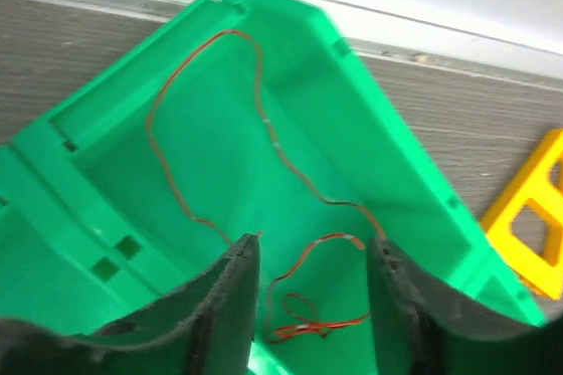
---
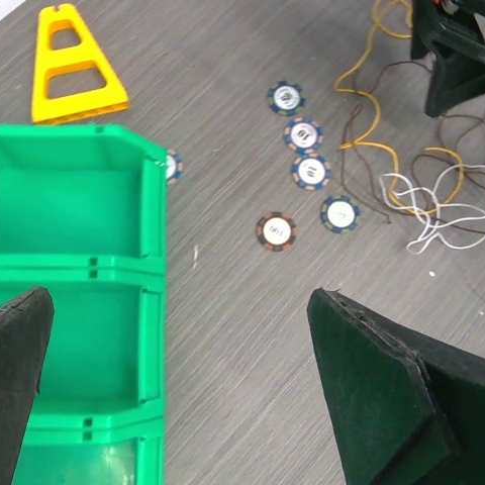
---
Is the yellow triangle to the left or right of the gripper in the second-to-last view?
right
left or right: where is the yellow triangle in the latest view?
left
